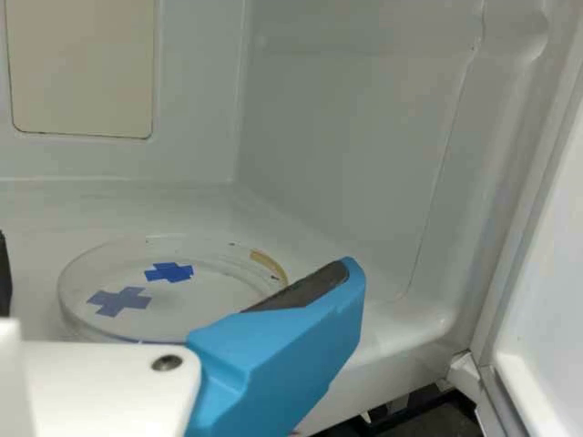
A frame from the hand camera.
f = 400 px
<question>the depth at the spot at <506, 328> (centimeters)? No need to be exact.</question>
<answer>It's 18 cm away.</answer>
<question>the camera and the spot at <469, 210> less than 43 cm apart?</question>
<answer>yes</answer>
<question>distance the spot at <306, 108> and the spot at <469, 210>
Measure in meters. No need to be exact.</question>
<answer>Just about 0.16 m.</answer>
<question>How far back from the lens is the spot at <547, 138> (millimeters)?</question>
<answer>Roughly 169 mm.</answer>
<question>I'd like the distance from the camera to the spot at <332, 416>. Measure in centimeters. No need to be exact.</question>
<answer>Roughly 18 cm from the viewpoint.</answer>
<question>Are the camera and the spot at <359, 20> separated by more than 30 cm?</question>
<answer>no</answer>
